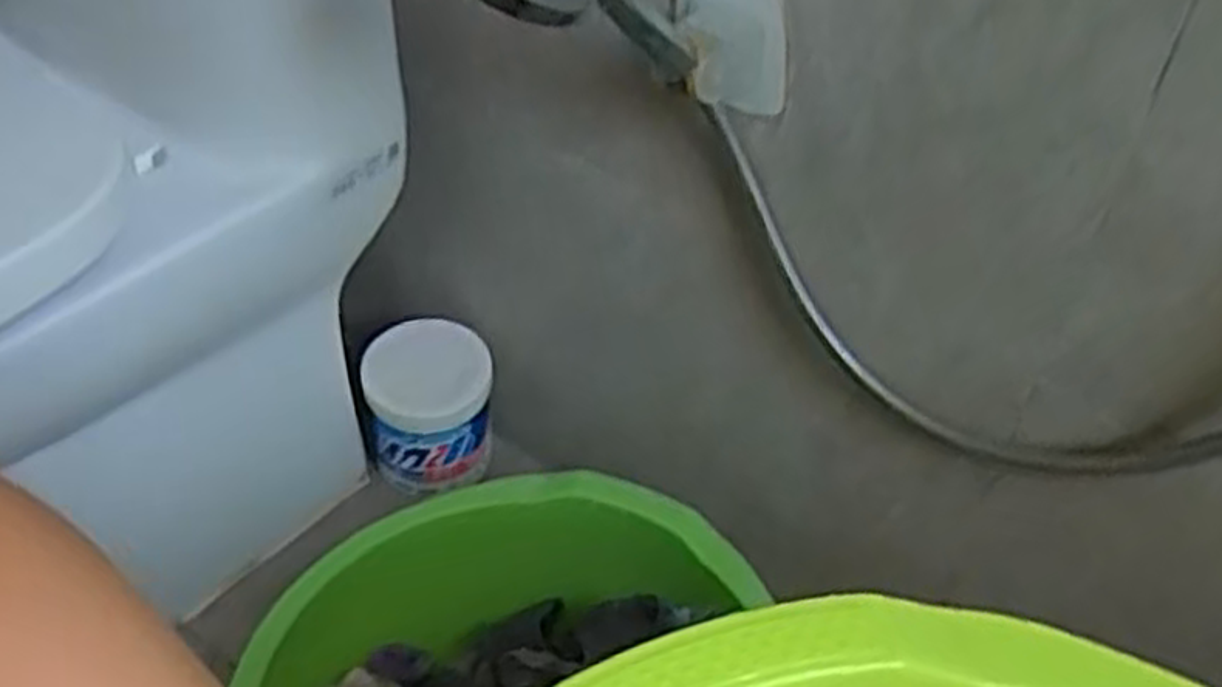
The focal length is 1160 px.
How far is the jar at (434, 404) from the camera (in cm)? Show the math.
Opposite edges: (426, 317), (426, 492)
Real size ≈ 15.8 cm
Size in the image = 492 - 317 = 175 px
Depth = focal length × real size / size in the image = 1160 × 15.8 / 175 = 104.7 cm
